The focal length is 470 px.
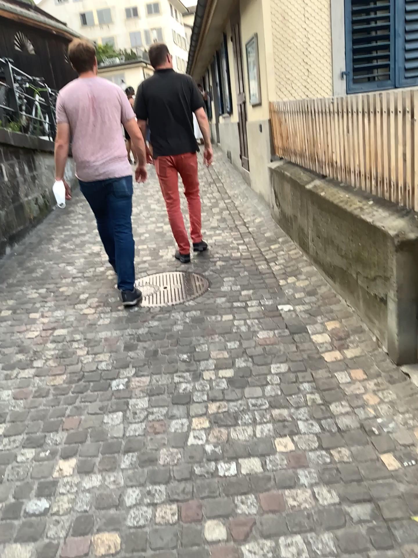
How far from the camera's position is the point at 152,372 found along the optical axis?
2.63 m

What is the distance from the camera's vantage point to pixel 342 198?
302 centimetres

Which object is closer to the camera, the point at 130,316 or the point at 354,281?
the point at 354,281

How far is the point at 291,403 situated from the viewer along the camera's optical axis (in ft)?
7.49

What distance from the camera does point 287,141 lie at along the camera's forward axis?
448 centimetres

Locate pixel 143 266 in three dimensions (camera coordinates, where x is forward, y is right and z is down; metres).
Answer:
(4.32, -0.61, -0.11)

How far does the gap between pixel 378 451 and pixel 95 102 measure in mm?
2744

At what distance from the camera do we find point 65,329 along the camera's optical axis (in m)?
3.24

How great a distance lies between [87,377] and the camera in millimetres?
2646

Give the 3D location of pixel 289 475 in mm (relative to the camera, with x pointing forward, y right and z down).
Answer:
(1860, 319, 790)

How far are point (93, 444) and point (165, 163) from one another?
259cm

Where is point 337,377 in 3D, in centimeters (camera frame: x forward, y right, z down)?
(244, 67, 52)

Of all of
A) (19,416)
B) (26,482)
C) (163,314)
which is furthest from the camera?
(163,314)

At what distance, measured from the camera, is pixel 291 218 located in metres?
4.38

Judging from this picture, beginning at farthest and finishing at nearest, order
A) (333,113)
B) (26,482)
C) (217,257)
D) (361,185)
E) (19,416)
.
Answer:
1. (217,257)
2. (333,113)
3. (361,185)
4. (19,416)
5. (26,482)

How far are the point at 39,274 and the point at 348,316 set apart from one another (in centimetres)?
286

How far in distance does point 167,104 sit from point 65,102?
3.04 ft

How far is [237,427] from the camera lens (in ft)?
7.08

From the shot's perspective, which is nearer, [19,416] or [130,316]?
[19,416]

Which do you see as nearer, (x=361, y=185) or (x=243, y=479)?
(x=243, y=479)

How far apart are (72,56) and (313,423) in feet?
9.24

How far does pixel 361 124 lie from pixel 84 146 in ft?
5.99

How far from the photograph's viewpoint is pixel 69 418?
91.1 inches
